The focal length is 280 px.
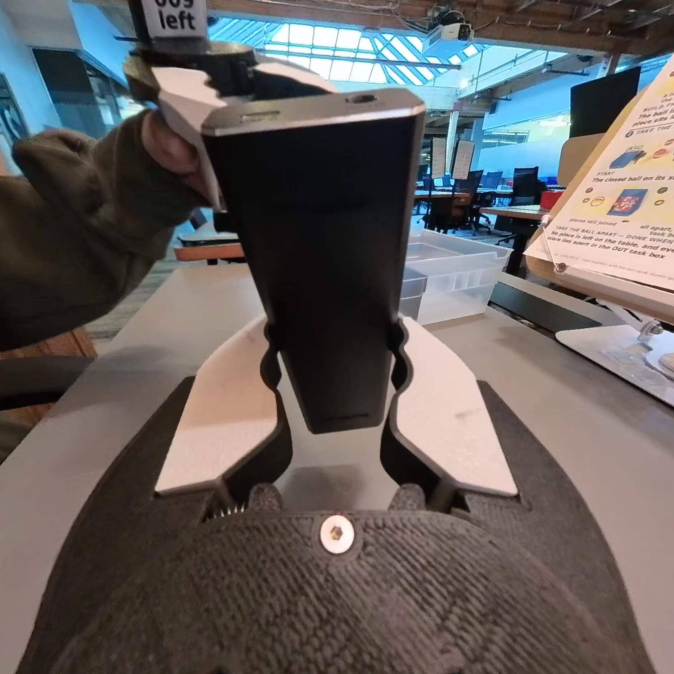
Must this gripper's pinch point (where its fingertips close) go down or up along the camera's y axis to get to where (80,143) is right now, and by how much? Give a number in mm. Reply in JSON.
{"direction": "up", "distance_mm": 144}

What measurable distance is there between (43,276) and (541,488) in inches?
14.97

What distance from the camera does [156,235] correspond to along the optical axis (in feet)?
0.86

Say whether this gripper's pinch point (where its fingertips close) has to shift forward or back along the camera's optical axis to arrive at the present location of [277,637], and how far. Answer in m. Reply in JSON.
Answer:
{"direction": "back", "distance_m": 0.105}

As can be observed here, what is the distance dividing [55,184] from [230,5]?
18.660 ft

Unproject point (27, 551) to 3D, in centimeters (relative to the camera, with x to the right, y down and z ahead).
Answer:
(-18.1, 12.5, 16.5)

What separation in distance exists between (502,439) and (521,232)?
2.32 meters

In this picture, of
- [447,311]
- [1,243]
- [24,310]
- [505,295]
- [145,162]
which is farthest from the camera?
[505,295]

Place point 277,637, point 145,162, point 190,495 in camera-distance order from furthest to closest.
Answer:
point 145,162 → point 190,495 → point 277,637

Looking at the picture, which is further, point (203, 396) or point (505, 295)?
point (505, 295)

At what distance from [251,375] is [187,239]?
30.58 inches

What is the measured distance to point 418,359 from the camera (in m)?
0.10

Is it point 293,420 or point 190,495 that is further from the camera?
point 293,420

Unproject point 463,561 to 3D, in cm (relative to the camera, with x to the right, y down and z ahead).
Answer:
(2.1, 3.7, 4.7)

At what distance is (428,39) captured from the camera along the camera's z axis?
4.22 metres

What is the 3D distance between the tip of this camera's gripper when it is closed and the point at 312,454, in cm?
13.0

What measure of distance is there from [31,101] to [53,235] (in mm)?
5439

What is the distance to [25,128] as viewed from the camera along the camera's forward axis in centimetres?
331.9

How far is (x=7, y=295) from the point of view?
258 mm

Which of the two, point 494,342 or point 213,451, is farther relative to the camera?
point 494,342

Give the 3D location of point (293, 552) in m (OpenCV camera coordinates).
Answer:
(-0.007, 0.036, 0.048)

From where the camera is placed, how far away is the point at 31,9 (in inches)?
130.23

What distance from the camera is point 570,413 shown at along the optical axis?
262 mm

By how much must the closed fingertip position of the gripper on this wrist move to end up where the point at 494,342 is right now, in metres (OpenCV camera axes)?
(0.210, 0.015, 0.233)

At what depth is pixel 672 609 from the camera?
0.14m

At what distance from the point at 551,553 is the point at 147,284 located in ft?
11.29

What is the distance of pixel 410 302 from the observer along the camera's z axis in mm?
388
